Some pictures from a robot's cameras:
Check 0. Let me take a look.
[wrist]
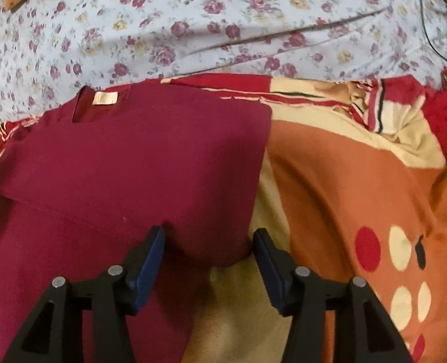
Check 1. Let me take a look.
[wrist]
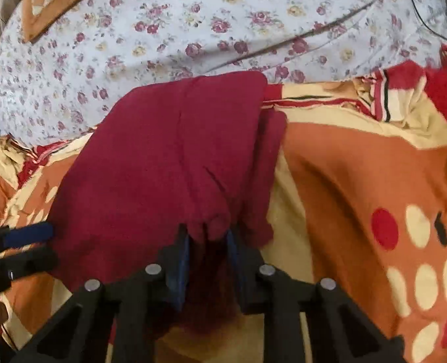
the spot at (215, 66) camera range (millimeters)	270
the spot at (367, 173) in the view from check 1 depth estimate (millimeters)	147
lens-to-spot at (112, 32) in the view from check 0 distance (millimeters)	206
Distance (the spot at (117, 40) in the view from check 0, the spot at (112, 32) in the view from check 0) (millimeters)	20
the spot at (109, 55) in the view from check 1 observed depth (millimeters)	275
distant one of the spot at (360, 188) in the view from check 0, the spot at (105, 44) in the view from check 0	spot at (105, 44) in the view from check 0
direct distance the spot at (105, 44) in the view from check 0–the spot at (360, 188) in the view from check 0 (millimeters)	371
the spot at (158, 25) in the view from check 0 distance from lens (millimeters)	201
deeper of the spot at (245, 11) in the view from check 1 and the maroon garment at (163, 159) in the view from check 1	spot at (245, 11) in the view from check 1
